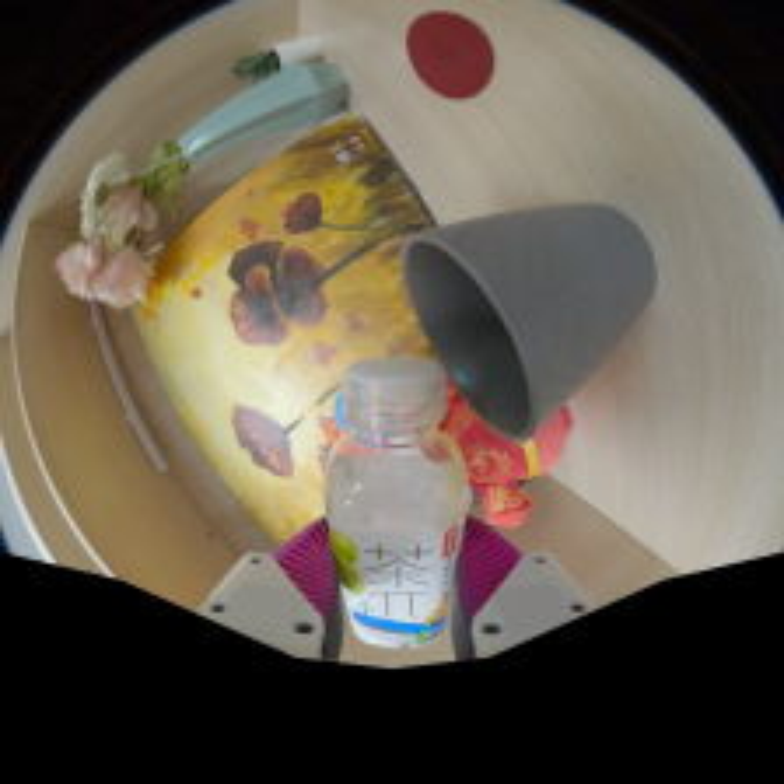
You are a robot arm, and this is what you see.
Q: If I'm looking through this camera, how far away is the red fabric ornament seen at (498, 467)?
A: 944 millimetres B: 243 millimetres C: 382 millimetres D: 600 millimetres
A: B
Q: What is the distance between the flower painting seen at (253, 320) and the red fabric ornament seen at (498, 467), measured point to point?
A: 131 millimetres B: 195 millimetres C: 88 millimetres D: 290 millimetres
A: D
